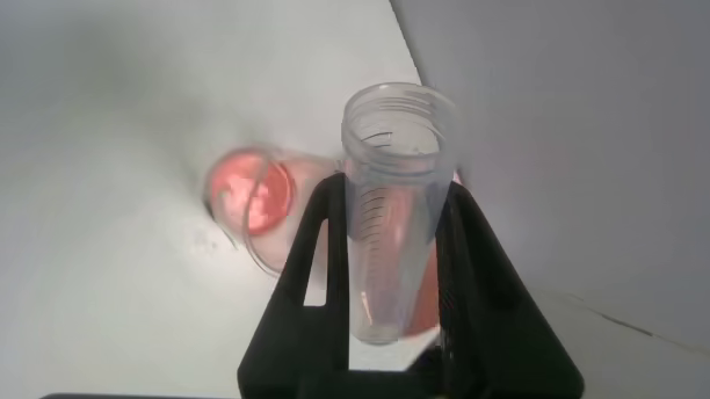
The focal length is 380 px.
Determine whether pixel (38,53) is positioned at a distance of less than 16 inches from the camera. yes
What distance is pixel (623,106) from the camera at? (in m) approx. 0.263 meters
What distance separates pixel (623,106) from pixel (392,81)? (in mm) approx. 195 millimeters
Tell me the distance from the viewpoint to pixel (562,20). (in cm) approx. 25.9 centimeters
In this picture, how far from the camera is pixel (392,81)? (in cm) approx. 37.4 centimeters
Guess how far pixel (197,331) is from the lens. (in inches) approx. 12.1 inches
